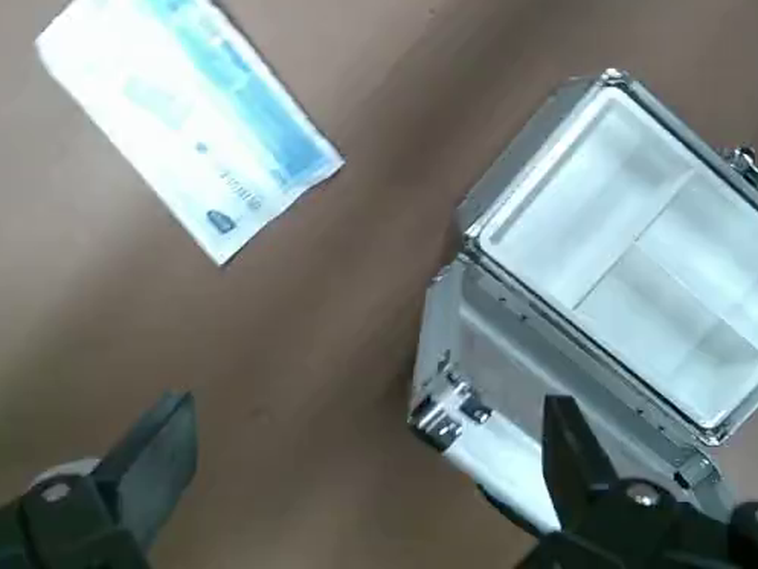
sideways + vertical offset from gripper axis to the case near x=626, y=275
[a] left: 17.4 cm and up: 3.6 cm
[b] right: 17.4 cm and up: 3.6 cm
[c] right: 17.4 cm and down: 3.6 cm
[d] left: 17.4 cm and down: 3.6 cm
[c]
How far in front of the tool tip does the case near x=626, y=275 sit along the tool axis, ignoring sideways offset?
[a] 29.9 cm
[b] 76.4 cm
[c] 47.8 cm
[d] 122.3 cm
[a]
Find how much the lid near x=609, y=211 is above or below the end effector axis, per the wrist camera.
up: 1.3 cm
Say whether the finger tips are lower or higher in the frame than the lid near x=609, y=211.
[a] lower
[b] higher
[a]
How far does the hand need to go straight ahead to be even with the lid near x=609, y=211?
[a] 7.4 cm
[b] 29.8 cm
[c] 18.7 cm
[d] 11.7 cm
[b]
